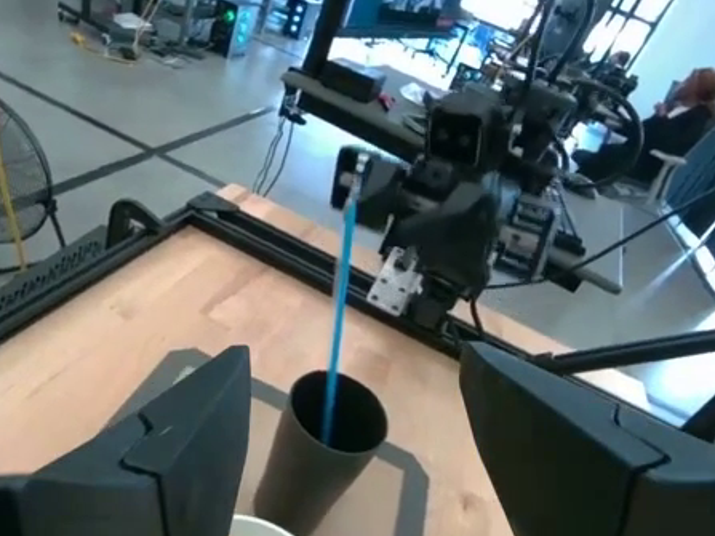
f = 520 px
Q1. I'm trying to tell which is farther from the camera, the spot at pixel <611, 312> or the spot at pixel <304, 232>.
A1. spot at pixel <611, 312>

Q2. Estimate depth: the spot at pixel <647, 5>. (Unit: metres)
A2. 4.39

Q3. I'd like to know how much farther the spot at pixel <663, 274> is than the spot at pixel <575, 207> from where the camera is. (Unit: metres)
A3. 2.88

